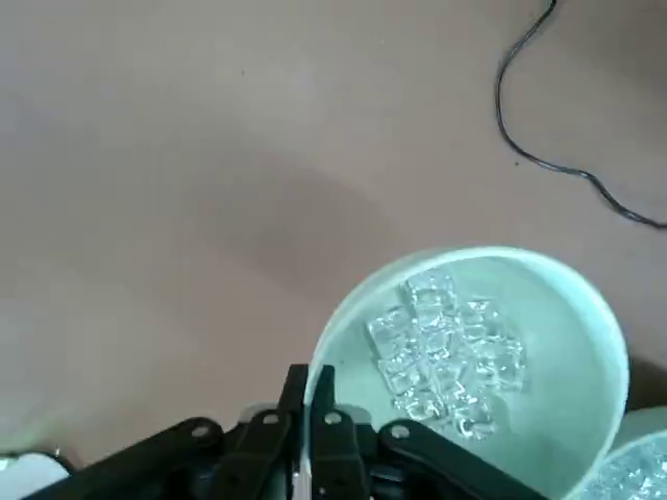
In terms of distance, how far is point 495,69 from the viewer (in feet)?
1.21

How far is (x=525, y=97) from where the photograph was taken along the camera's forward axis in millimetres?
363

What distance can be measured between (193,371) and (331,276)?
21.4cm

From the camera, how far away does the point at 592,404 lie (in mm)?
156

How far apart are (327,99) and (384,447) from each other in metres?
0.38

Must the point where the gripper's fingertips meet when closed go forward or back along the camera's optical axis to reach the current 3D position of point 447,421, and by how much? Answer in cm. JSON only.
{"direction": "forward", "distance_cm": 3.0}

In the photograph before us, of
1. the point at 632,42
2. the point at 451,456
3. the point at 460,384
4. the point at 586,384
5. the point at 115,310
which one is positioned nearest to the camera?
the point at 451,456

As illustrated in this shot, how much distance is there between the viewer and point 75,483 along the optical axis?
0.275ft

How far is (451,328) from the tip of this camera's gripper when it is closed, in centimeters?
6.6

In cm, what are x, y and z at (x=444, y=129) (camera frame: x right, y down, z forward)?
(10.4, -12.0, 38.5)

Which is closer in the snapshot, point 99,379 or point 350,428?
point 350,428

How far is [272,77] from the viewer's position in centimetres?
42.7

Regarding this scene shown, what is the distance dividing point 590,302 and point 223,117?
40.7cm

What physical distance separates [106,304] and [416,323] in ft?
1.55

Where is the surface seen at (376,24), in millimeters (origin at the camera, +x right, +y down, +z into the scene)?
(41, -227, 394)

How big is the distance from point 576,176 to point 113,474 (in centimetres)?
39.5

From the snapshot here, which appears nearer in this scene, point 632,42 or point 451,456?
point 451,456

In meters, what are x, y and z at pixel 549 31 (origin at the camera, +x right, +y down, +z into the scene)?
(0.189, -0.198, 0.353)

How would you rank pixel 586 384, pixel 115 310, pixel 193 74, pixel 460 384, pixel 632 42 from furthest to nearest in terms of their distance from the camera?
pixel 115 310, pixel 193 74, pixel 632 42, pixel 460 384, pixel 586 384

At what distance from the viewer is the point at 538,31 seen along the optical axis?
1.167ft

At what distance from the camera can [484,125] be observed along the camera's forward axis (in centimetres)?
37.5

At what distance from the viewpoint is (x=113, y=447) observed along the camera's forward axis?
1.750 feet

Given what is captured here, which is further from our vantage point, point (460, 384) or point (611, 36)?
point (611, 36)

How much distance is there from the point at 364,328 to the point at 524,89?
0.996ft

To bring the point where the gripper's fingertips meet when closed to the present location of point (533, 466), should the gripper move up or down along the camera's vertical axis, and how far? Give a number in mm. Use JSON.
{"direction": "down", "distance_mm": 36}

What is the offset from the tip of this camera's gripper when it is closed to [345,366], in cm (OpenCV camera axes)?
(1.3, -0.1, 2.5)

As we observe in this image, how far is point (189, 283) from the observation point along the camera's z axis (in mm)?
478
